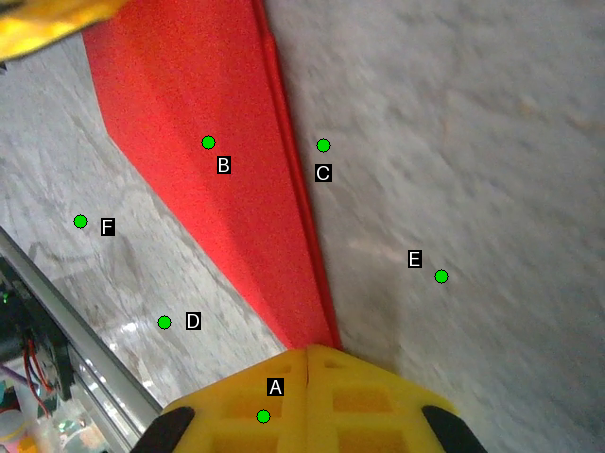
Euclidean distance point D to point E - 4.9 inches
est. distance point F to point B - 5.4 inches
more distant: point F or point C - point F
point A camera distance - 2.8 inches
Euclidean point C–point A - 2.2 inches
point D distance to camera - 6.1 inches
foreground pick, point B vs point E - point E
